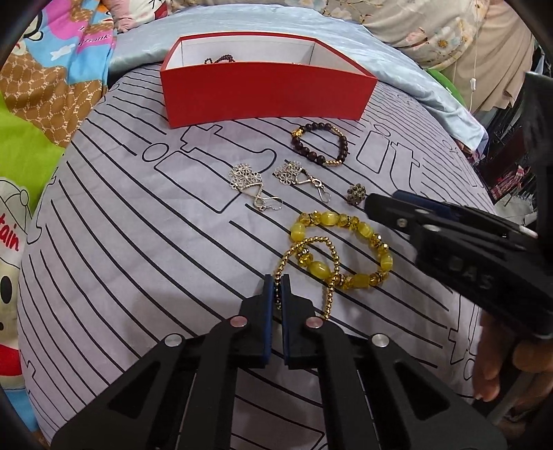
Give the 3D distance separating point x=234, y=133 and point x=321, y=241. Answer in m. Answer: 0.128
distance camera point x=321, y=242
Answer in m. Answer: 0.149
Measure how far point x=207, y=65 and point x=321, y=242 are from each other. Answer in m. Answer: 0.172
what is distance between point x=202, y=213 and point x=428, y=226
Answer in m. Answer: 0.136
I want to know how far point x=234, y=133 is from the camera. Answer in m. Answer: 0.187
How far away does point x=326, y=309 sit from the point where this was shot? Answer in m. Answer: 0.126
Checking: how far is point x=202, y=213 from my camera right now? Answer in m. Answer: 0.143
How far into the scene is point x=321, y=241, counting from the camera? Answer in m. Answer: 0.148
